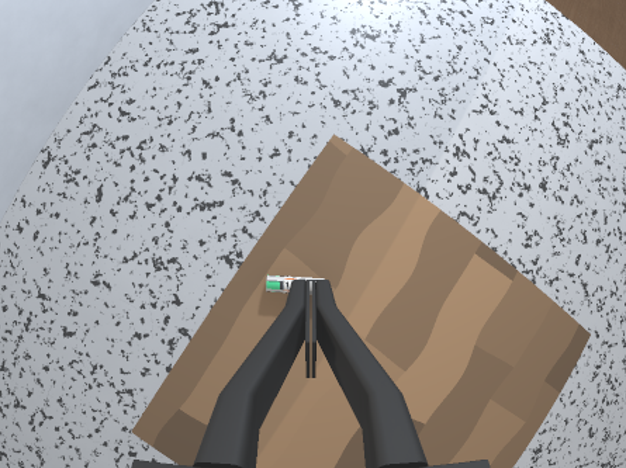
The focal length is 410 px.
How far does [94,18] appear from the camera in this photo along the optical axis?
0.565 meters

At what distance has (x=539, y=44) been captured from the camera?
1.359 feet

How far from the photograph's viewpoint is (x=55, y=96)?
590mm

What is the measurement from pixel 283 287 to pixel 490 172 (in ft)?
0.767

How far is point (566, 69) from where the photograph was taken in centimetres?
41.4

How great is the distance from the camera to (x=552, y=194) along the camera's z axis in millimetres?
392

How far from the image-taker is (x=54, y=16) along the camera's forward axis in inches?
18.72

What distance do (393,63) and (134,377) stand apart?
1.291 ft

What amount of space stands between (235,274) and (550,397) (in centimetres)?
35.1

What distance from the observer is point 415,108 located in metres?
0.388

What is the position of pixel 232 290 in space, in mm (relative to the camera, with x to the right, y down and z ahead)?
(-70, 49, 354)

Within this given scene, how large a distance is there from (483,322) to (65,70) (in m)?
0.716

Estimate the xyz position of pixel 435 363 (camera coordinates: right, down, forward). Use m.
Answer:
(0.115, 0.120, 0.362)

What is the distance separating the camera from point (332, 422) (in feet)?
1.142

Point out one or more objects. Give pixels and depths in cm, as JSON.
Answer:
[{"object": "battery", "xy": [283, 283], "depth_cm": 34.4}]
